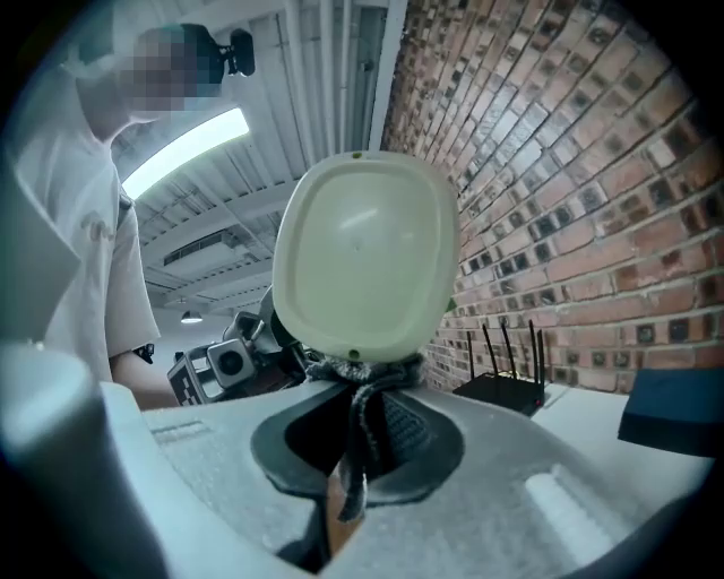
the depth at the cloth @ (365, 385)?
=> Maybe 0.090 m.
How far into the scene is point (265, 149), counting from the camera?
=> It's 1.314 m away.
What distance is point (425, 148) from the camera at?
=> It's roughly 0.658 m from the lens.
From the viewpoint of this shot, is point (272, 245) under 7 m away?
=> Yes
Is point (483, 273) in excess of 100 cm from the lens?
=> No
